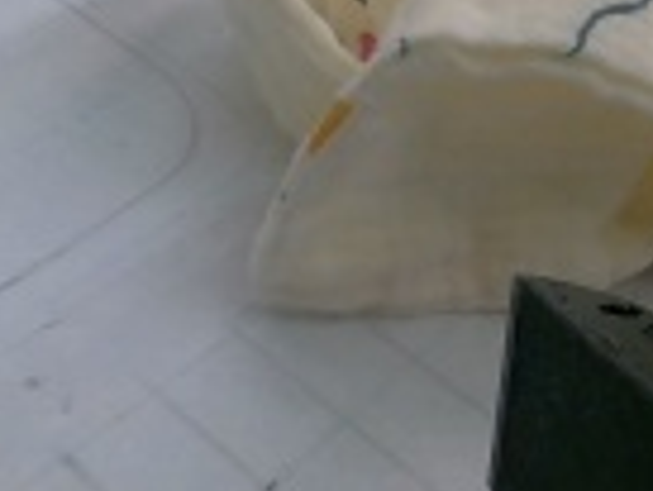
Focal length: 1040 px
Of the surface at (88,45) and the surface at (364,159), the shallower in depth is the surface at (364,159).
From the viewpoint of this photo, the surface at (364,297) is 7 inches away.
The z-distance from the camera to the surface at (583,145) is 7 inches.
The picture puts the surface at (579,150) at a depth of 7 inches.
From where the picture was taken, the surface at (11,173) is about 8 inches away.
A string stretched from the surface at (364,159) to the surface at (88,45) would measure 3 inches.
